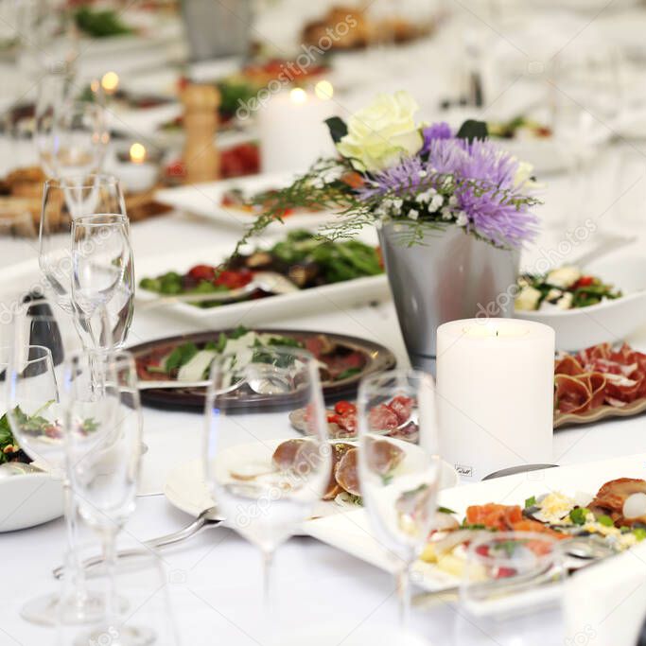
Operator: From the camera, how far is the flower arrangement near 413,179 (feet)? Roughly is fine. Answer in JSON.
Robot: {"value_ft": 4}
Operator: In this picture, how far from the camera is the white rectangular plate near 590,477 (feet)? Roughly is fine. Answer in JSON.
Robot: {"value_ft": 4}
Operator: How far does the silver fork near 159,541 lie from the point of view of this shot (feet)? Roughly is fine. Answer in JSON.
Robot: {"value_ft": 4}
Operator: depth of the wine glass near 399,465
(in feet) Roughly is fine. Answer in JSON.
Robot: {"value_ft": 3}
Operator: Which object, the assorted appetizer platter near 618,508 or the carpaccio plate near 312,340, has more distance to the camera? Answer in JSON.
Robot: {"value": "carpaccio plate"}
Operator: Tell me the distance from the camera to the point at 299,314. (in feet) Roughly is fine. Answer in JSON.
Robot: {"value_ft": 6}
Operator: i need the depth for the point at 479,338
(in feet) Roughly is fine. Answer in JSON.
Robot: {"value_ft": 4}
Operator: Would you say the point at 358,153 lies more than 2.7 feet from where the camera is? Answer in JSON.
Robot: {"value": true}
